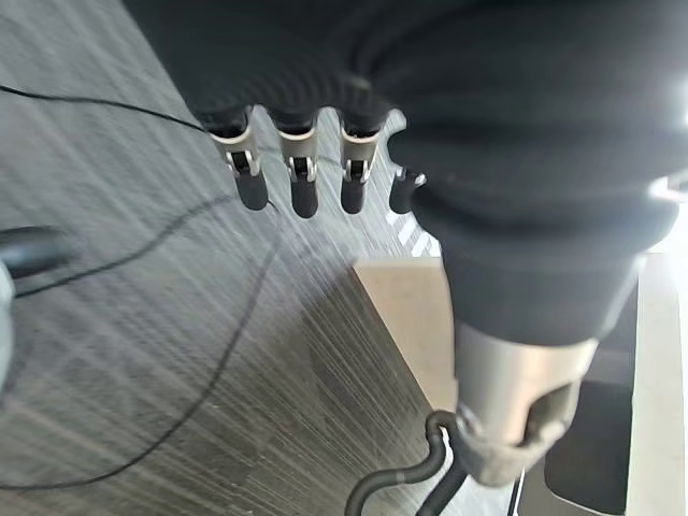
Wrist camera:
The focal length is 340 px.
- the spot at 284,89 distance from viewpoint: 0.064 m.
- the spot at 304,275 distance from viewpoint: 0.877 m.
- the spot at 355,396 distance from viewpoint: 1.045 m.
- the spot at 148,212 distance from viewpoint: 0.632 m.
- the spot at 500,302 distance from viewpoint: 0.067 m.
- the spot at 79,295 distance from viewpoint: 0.575 m.
